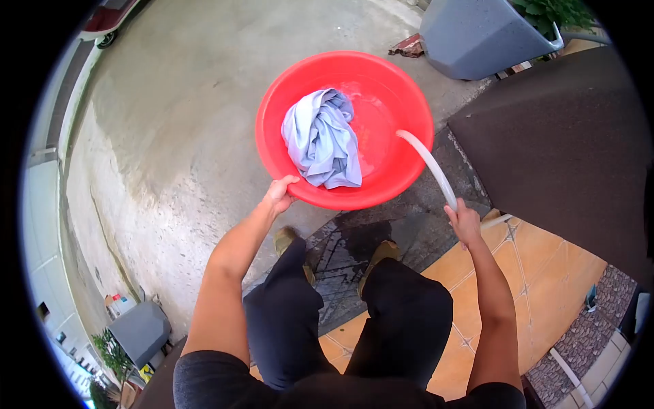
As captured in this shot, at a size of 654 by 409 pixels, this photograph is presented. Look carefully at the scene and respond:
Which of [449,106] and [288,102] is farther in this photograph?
[449,106]

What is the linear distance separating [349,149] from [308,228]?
317 mm

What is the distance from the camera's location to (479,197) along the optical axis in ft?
2.330

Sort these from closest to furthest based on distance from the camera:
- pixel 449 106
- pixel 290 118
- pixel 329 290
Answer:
pixel 290 118 → pixel 449 106 → pixel 329 290

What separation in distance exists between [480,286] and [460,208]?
19.3 centimetres

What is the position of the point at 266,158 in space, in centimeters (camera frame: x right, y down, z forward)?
(-20.0, -14.3, 51.5)

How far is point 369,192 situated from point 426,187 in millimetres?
264

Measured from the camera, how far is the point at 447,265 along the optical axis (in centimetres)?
76.9

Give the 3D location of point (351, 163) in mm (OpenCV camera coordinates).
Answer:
(26, -138, 584)

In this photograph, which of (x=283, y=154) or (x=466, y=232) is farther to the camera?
(x=283, y=154)

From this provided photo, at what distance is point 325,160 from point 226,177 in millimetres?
463

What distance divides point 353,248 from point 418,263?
0.873ft

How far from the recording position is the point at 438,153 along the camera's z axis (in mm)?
666

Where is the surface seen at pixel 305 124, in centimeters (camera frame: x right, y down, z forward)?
(-10.3, -25.0, 55.2)

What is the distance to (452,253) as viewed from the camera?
77.3 centimetres

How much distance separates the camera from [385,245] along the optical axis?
2.347 feet

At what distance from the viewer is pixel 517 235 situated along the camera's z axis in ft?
2.456

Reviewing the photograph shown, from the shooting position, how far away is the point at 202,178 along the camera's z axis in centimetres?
77.1

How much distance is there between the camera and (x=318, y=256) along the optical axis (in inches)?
29.73

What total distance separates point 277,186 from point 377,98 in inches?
17.88

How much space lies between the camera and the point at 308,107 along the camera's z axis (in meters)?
0.563

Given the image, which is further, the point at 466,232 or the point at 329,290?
the point at 329,290

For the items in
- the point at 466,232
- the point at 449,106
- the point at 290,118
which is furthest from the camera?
the point at 449,106
